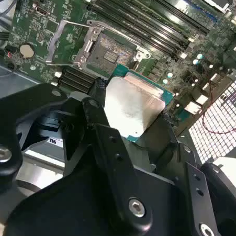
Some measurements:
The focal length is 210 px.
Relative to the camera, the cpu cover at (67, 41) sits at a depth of 29.8cm.
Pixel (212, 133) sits 28.8cm from the camera.
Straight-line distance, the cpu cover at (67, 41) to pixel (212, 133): 24.3cm.
